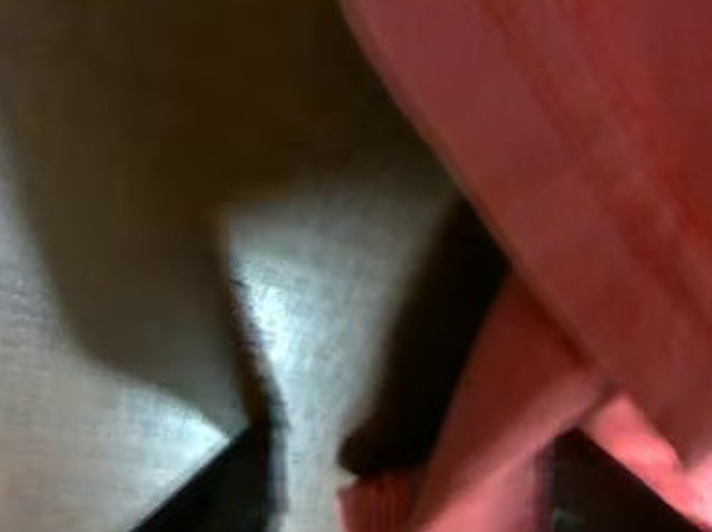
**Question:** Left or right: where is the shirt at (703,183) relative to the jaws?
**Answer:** Right

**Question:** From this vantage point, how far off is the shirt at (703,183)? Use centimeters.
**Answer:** 7.4 centimeters

